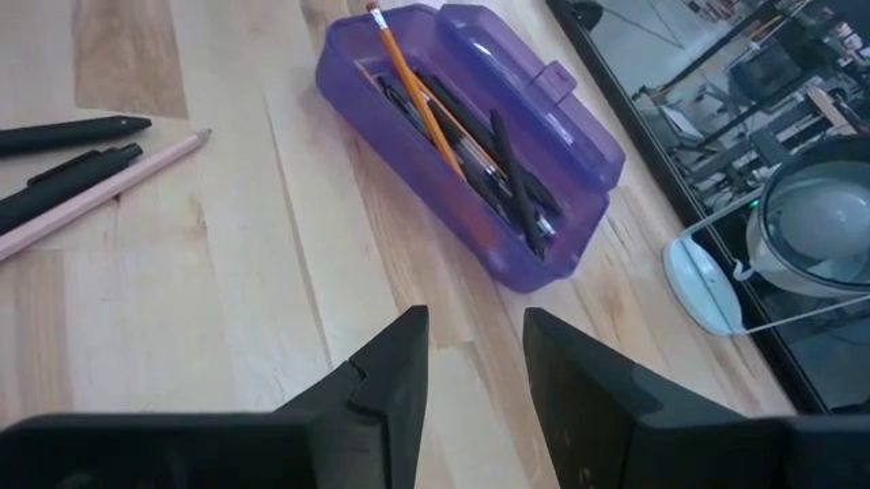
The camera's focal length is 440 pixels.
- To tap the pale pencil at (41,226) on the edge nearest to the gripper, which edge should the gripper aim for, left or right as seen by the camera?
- Right.
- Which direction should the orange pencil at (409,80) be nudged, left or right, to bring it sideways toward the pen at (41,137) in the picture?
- Left.
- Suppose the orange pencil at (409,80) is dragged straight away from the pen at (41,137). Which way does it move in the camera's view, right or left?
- Right.
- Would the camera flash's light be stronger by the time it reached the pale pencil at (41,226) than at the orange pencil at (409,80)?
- Yes.
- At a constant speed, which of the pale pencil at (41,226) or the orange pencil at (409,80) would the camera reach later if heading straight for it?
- The orange pencil.
